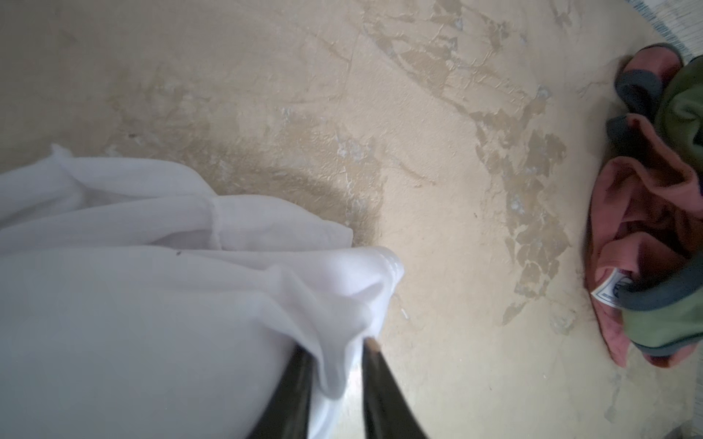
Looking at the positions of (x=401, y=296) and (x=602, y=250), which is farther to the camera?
(x=602, y=250)

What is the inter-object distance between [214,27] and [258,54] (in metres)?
0.022

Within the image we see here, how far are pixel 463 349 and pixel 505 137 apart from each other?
0.551ft

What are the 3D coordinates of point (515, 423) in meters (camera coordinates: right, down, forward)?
(0.163, 0.181, 0.225)

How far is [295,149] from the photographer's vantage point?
138mm

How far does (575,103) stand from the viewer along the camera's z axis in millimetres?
247

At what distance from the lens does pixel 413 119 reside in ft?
0.557

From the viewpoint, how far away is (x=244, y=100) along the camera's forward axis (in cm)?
12.8

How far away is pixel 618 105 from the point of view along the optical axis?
0.925ft

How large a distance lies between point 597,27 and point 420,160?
27.6 centimetres

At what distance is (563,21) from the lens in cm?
23.5

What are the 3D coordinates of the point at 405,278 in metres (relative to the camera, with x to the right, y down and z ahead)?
(0.047, 0.043, 0.171)

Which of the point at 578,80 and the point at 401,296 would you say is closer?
the point at 401,296

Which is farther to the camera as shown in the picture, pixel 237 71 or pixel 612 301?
pixel 612 301

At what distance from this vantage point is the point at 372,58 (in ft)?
0.512

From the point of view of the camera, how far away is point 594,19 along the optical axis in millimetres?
256

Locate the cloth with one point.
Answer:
(152, 304)

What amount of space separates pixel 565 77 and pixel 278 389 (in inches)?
13.30
